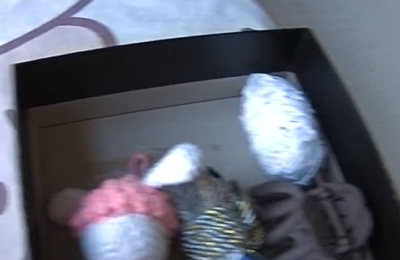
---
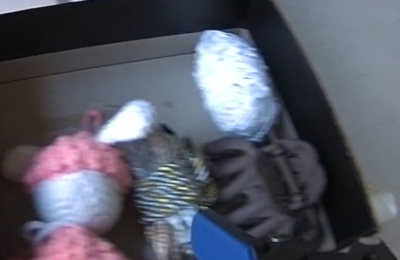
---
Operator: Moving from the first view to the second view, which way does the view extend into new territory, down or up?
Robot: Down.
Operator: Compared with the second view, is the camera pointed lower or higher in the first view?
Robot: Higher.
